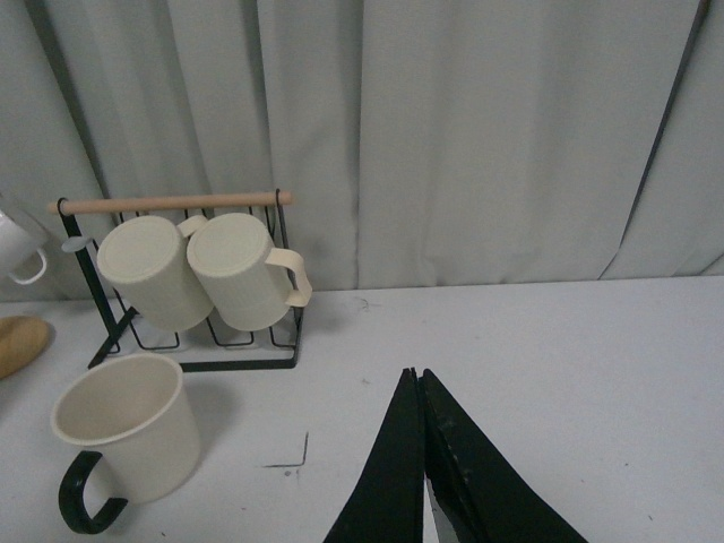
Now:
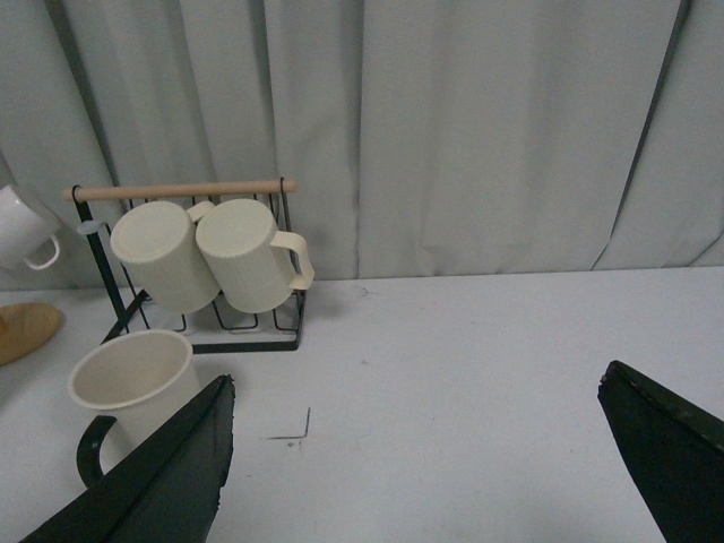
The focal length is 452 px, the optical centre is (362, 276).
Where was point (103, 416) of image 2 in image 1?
[87, 452]
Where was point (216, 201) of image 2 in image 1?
[209, 215]
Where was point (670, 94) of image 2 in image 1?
[685, 99]
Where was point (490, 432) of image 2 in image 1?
hidden
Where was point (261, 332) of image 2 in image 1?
[258, 348]
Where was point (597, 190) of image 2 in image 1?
[607, 199]
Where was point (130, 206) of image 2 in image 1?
[120, 219]
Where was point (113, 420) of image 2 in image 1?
[98, 455]
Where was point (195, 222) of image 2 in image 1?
[186, 237]
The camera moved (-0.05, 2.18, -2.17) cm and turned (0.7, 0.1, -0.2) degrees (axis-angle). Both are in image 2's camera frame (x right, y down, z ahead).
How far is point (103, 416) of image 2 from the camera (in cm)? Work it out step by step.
In image 1: (87, 452)
Lens distortion: small
Corrected for the turn = (87, 452) rotated by (-0.7, -0.1, 0.2) degrees = (84, 458)
Shift in y = 458 - 416 = 42 px
Pixels from centre = 458 - 276 = 182 px
Depth = (focal length * move down - pixels from centre * move ahead) / shift = (452 * 2.18 - 182 * (-2.17)) / 42 = (985.36 - (-394.94)) / 42 = 1380.3 / 42 = 32.9 cm
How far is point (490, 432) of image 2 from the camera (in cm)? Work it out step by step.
In image 1: hidden, so can't triangulate
Depth by eye ≈ 41.3 cm
